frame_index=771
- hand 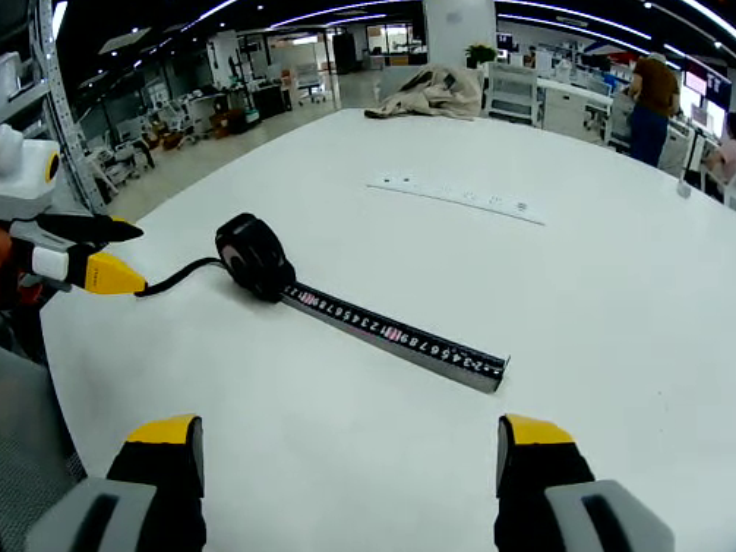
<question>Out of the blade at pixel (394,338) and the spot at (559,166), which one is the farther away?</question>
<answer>spot at (559,166)</answer>
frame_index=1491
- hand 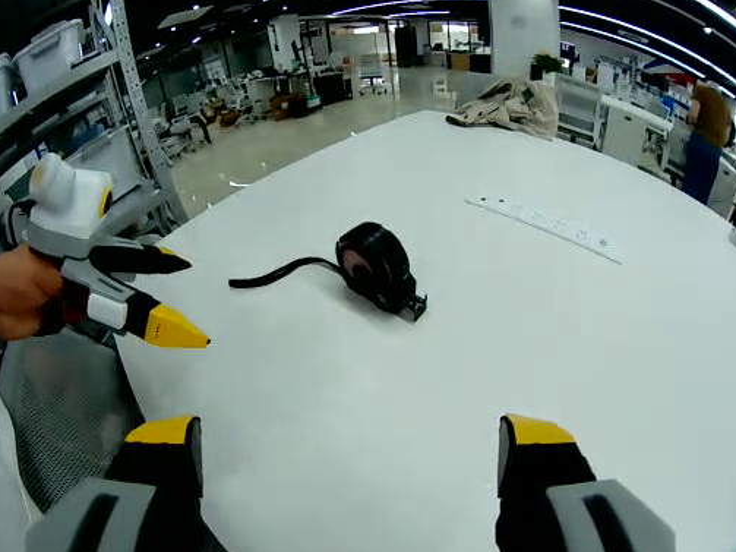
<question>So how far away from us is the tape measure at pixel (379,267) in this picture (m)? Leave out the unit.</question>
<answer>0.315</answer>
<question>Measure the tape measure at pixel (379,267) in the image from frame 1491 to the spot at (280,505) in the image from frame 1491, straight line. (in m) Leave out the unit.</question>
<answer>0.247</answer>
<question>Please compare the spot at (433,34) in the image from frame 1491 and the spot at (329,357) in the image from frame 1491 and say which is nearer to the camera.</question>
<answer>spot at (329,357) in the image from frame 1491</answer>
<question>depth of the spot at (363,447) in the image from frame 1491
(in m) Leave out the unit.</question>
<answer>0.240</answer>
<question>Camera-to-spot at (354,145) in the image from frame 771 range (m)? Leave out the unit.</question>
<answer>0.706</answer>
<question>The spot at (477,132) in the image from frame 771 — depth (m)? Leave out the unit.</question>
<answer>0.747</answer>
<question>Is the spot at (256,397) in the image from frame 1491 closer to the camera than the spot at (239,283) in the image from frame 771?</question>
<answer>yes</answer>
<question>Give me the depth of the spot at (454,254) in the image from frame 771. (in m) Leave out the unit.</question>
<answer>0.366</answer>
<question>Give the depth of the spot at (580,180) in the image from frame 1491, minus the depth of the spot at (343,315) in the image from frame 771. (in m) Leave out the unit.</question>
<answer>0.281</answer>
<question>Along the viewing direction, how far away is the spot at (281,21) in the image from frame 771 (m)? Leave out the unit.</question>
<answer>4.634</answer>
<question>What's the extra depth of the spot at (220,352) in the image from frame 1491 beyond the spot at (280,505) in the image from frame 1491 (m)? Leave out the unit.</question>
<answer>0.126</answer>
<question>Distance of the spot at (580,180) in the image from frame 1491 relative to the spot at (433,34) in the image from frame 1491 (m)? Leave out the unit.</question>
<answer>6.590</answer>
